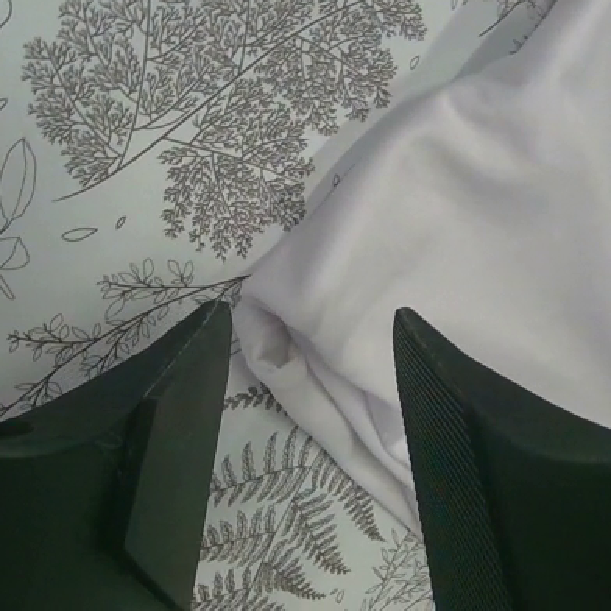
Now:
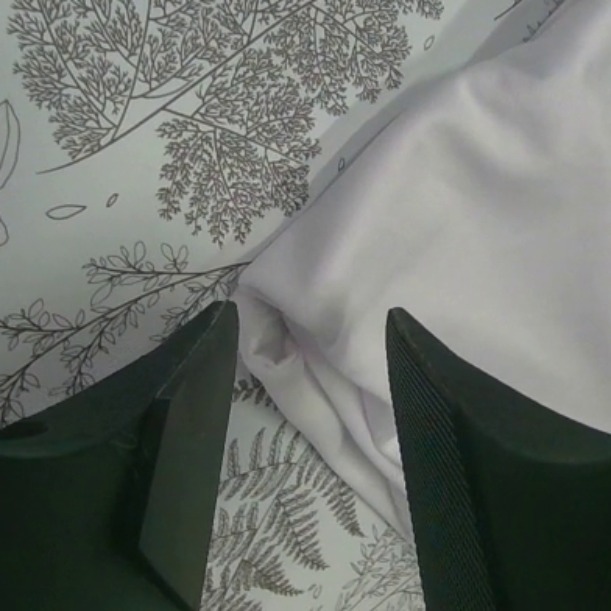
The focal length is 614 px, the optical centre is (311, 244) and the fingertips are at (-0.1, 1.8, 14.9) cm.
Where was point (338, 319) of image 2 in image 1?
[334, 324]
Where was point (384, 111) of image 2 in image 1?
[373, 129]
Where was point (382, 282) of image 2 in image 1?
[378, 288]
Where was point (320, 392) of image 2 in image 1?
[325, 395]
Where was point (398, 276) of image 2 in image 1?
[394, 282]
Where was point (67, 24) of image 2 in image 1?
[74, 68]
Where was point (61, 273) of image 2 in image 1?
[78, 290]
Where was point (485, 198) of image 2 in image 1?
[474, 205]
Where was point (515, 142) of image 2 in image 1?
[498, 150]
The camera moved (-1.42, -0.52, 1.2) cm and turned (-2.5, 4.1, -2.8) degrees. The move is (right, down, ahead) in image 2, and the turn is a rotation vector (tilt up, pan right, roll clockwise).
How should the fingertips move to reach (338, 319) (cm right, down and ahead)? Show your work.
Match in image 1: (334, 324)
Lens distortion: small
Corrected for the turn = (334, 324) rotated by (2.5, -4.1, 2.8) degrees = (287, 297)
Shift in x = 287 - 338 = -51 px
Pixels from centre = 287 - 311 = -24 px
Depth = (focal length × move right - pixels from centre × move ahead) / shift = (614 × (-1.42) - (-24) × 1.2) / (-51) = (-871.88 - (-28.8)) / (-51) = -843.08 / (-51) = 16.5 cm
Right of the camera = (x - centre x) × depth / focal length = (338 - 311) × 16.5 / 614 = 0.7 cm
Down from the camera = (y - centre y) × depth / focal length = (319 - 244) × 16.5 / 614 = 2.0 cm
From the fingertips = (right, down, depth) - fingertips = (0.7, 2.0, 16.5) - (-0.1, 1.8, 14.9) = (0.8, 0.2, 1.6) cm
If I closed now, would that point be between the fingertips? maybe
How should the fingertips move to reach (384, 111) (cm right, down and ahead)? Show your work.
Match in image 1: (373, 129)
Lens distortion: small
Corrected for the turn = (373, 129) rotated by (2.5, -4.1, 2.8) degrees = (335, 104)
Shift in x = 335 - 384 = -49 px
Pixels from centre = 335 - 311 = 24 px
Depth = (focal length × move right - pixels from centre × move ahead) / shift = (614 × (-1.42) - 24 × 1.2) / (-49) = (-871.88 - 28.8) / (-49) = -900.68 / (-49) = 18.4 cm
Right of the camera = (x - centre x) × depth / focal length = (384 - 311) × 18.4 / 614 = 2.2 cm
Down from the camera = (y - centre y) × depth / focal length = (111 - 244) × 18.4 / 614 = -4.0 cm
From the fingertips = (right, down, depth) - fingertips = (2.2, -4.0, 18.4) - (-0.1, 1.8, 14.9) = (2.3, -5.8, 3.5) cm
If I closed now, would that point be between the fingertips? no
